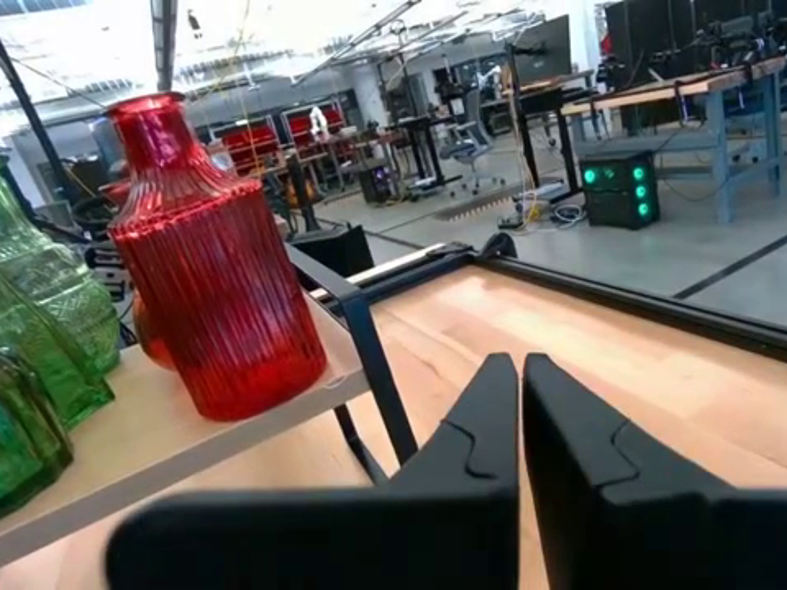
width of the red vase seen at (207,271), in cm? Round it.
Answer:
6 cm
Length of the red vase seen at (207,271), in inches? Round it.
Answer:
5 in
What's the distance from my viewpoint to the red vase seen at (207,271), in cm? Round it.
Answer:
20 cm
